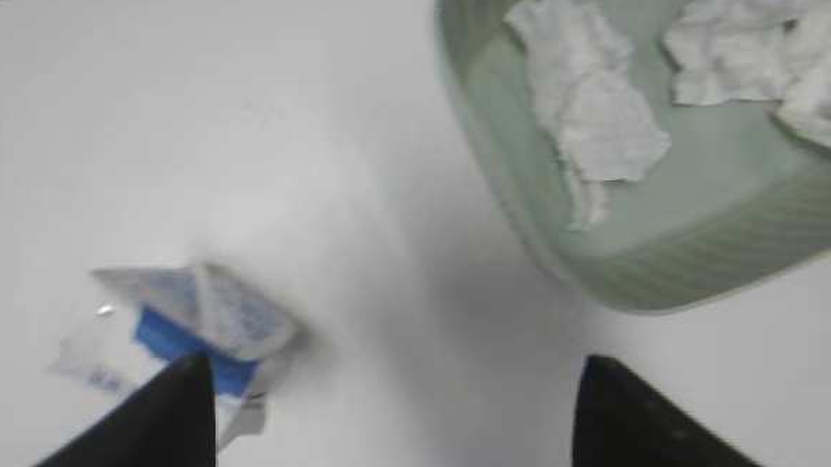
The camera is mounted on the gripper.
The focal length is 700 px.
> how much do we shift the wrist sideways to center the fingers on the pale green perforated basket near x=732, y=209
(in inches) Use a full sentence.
To line the gripper up with the pale green perforated basket, it needs to move 6 inches right.
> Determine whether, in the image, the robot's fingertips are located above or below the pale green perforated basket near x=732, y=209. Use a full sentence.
The robot's fingertips appear below the pale green perforated basket near x=732, y=209 in the image.
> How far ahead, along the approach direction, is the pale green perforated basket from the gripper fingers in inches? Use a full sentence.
Depth-wise, along the approach, the pale green perforated basket lies in front of the fingers by 8 inches.
